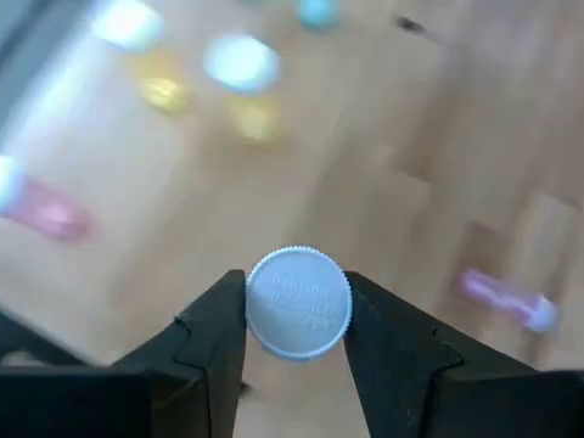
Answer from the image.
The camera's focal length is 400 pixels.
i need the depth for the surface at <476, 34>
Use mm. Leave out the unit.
418
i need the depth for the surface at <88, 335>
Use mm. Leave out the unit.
199
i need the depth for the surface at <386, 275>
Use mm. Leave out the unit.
349
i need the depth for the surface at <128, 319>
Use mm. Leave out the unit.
201
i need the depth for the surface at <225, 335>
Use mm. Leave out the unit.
69
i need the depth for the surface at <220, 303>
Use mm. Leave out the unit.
81
